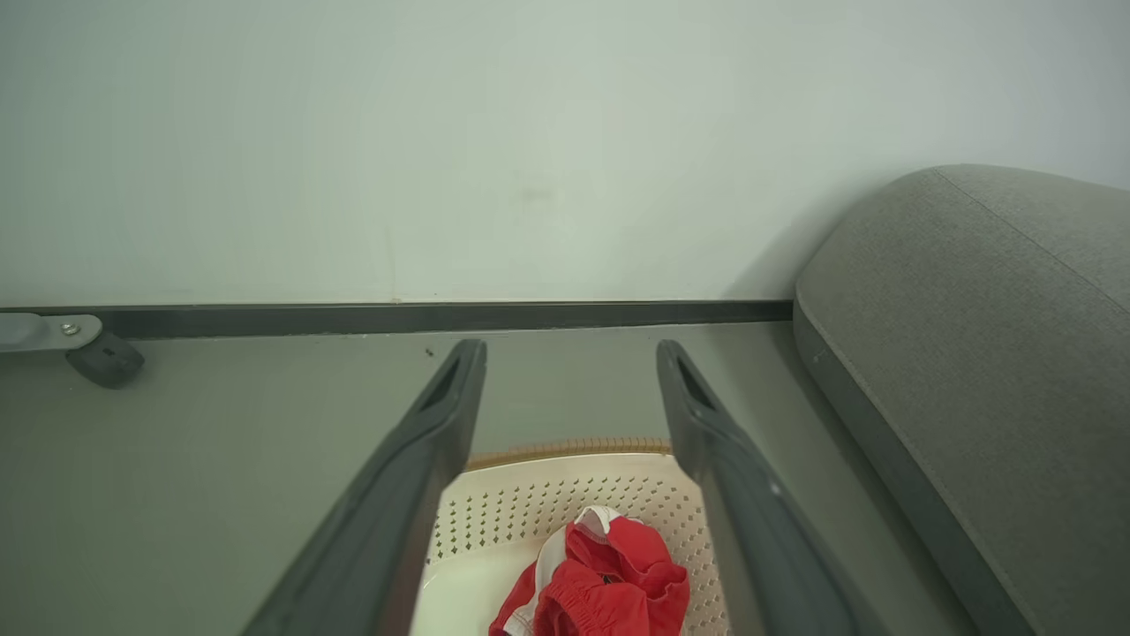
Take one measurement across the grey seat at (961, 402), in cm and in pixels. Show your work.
Physical span ~ 45.3 cm
Edge pixels: (961, 165), (961, 601)
Apparent span = 601 - 165 = 436 px
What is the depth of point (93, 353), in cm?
38.6
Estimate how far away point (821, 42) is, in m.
0.382
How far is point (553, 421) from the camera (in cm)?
50.7
